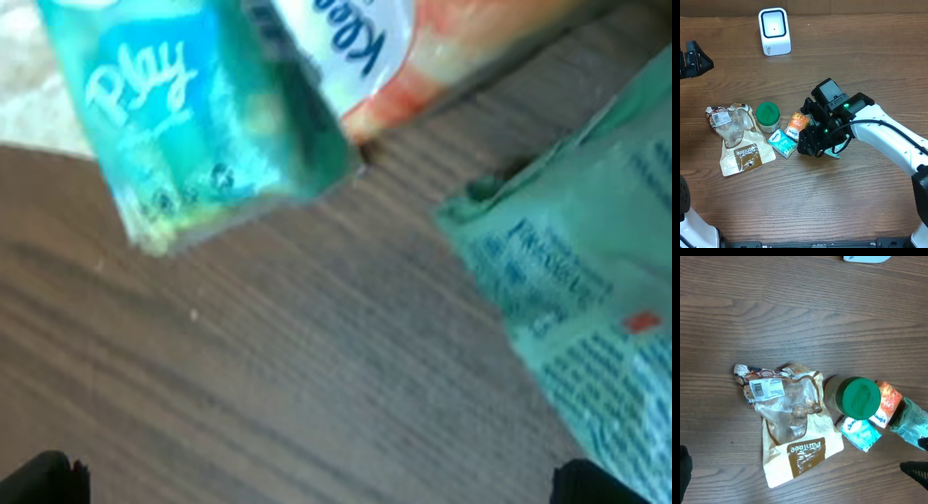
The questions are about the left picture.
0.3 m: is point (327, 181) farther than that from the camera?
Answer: No.
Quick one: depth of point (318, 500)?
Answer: In camera coordinates, point (318, 500) has a depth of 0.183 m.
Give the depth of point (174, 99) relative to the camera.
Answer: In camera coordinates, point (174, 99) has a depth of 0.129 m.
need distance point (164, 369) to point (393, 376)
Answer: Point (164, 369) and point (393, 376) sit about 0.069 m from each other.
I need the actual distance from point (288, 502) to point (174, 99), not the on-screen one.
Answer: Between point (288, 502) and point (174, 99), the distance is 0.114 m.
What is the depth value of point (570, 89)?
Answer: From where the picture was taken, point (570, 89) is about 0.129 m away.
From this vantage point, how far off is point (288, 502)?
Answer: The image puts point (288, 502) at a depth of 0.188 m.
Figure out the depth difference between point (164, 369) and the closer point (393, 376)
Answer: Compared with point (393, 376), point (164, 369) is farther from the lens by 0.031 m.
